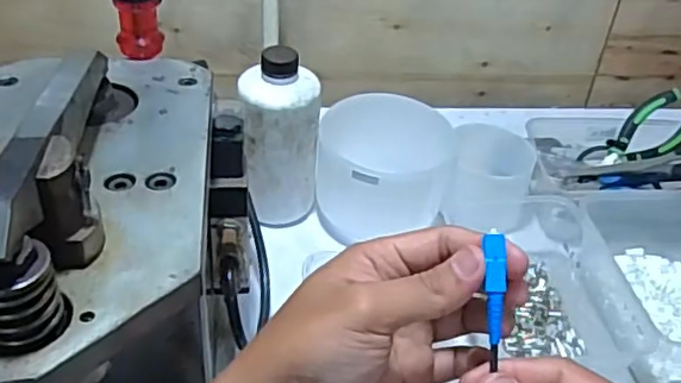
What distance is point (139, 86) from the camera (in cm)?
42.5

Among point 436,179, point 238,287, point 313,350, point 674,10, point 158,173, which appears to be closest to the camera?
point 313,350

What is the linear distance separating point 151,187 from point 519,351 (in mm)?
336

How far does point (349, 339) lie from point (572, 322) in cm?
35.5

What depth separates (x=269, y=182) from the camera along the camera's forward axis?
0.62 m

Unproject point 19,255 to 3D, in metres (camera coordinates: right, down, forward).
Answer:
(-0.116, 0.023, 0.252)

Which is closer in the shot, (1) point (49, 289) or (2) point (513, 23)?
(1) point (49, 289)

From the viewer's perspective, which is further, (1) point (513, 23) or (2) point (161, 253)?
(1) point (513, 23)

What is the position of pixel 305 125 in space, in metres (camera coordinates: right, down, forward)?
(-0.030, -0.056, 0.595)

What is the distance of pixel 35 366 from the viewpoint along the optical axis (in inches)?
10.29

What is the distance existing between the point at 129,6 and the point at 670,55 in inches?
31.54

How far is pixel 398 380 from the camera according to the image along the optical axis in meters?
0.34

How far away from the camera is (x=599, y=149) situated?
711 millimetres

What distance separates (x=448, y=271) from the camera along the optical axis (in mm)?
305

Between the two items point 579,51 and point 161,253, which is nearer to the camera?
point 161,253

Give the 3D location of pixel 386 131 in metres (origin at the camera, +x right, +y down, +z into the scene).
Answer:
(0.042, -0.055, 0.637)

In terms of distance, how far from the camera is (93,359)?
275 millimetres

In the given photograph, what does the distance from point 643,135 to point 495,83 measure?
301 mm

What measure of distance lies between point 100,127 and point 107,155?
0.085 ft

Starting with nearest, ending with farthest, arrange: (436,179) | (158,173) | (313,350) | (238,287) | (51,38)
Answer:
(313,350), (158,173), (238,287), (436,179), (51,38)

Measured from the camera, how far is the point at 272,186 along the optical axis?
24.58 inches

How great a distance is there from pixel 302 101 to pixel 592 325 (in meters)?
0.30

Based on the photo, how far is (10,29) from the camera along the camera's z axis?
84.1cm
